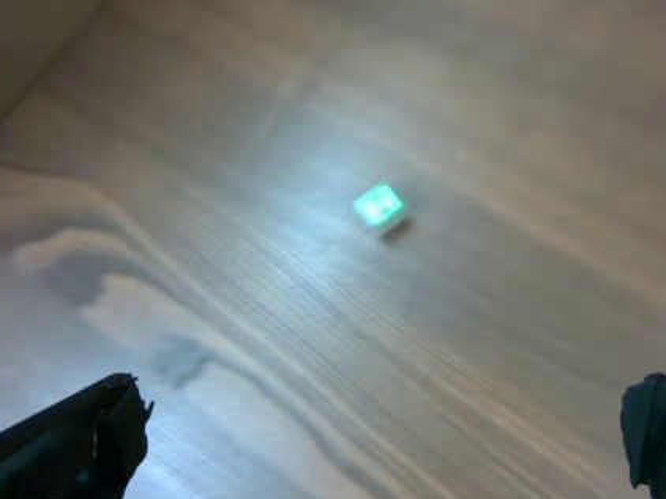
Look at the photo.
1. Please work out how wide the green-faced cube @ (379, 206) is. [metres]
0.034 metres
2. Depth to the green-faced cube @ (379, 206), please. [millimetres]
429 millimetres
